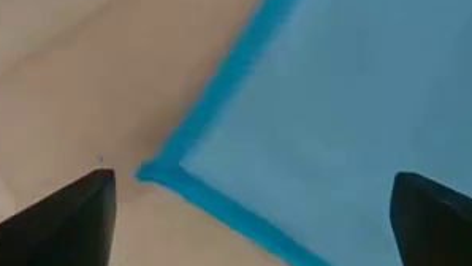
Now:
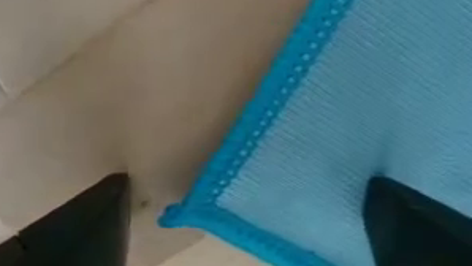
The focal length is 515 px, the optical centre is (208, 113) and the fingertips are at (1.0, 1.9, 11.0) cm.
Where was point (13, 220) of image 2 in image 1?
[1, 167]
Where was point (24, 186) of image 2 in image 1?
[17, 139]
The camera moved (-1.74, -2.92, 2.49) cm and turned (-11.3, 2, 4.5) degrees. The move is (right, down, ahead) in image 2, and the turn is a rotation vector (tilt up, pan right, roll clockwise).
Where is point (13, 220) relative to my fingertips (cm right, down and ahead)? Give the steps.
Same point in image 1: (1, 167)
Lens distortion: small
Corrected for the turn = (1, 167) rotated by (11.3, -2, -4.5) degrees = (-18, 82)
Disparity in y = 82 - 220 = -138 px
Pixels from centre = 82 - 113 = -31 px
Depth = (focal length * move down - pixels from centre * move ahead) / disparity = (515 * (-2.92) - (-31) * 2.49) / (-138) = (-1503.8 - (-77.19)) / (-138) = -1426.61 / (-138) = 10.3 cm
Right of the camera = (x - centre x) * depth / focal length = (13 - 208) * 10.3 / 515 = -3.9 cm
Down from the camera = (y - centre y) * depth / focal length = (220 - 113) * 10.3 / 515 = 2.1 cm
Offset = (right, down, depth) - fingertips = (-3.9, 2.1, 10.3) - (1.0, 1.9, 11.0) = (-4.9, 0.2, -0.7) cm
If I closed now, would that point be between the fingertips? maybe
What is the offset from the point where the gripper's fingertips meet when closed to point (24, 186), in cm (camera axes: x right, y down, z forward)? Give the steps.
Same point in image 1: (17, 139)
Lens distortion: small
Corrected for the turn = (17, 139) rotated by (11.3, -2, -4.5) degrees = (-6, 53)
Disparity in y = 53 - 186 = -133 px
Pixels from centre = 53 - 113 = -60 px
Depth = (focal length * move down - pixels from centre * move ahead) / disparity = (515 * (-2.92) - (-60) * 2.49) / (-133) = (-1503.8 - (-149.4)) / (-133) = -1354.4 / (-133) = 10.2 cm
Right of the camera = (x - centre x) * depth / focal length = (24 - 208) * 10.2 / 515 = -3.6 cm
Down from the camera = (y - centre y) * depth / focal length = (186 - 113) * 10.2 / 515 = 1.4 cm
Offset = (right, down, depth) - fingertips = (-3.6, 1.4, 10.2) - (1.0, 1.9, 11.0) = (-4.6, -0.5, -0.8) cm
If I closed now, would that point be between the fingertips? maybe
